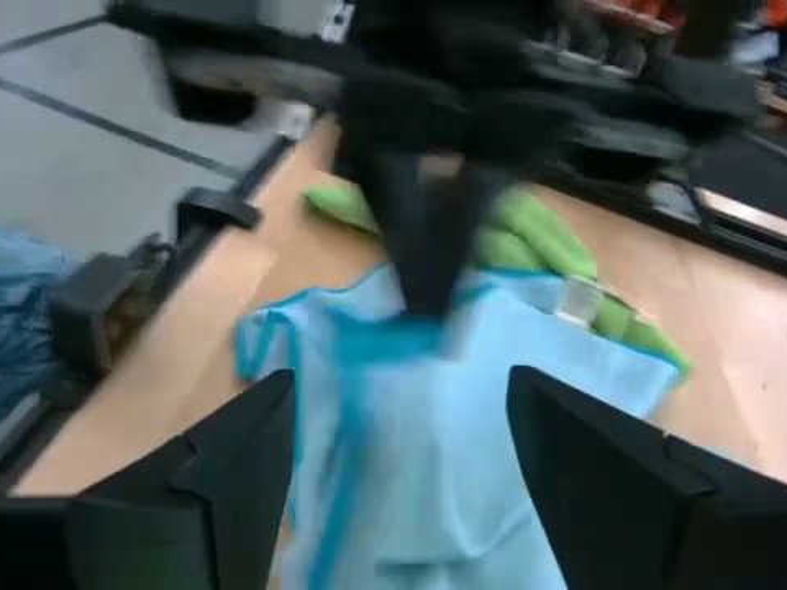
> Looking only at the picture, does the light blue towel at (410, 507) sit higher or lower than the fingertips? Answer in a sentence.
In the picture, the light blue towel at (410, 507) appears lower than the fingertips.
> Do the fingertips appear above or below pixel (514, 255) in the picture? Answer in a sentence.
The fingertips appear below pixel (514, 255) in the picture.
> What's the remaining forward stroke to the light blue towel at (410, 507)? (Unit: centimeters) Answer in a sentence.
The axial distance from the jaws to the light blue towel at (410, 507) is 9.8 centimeters.
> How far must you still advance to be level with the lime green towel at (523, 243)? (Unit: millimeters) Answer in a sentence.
Ignoring sideways offset, the lime green towel at (523, 243) is ahead of the fingertips along the approach axis by 338 millimeters.
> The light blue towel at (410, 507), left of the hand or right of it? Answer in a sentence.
Relative to my fingers, the light blue towel at (410, 507) is on my right.
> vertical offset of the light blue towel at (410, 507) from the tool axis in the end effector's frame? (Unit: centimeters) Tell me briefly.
The gripper should go 12.0 centimeters down.
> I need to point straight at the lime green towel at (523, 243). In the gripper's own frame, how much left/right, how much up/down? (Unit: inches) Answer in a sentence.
It's 5.3 inches to the right and 2.3 inches down in the gripper's frame.
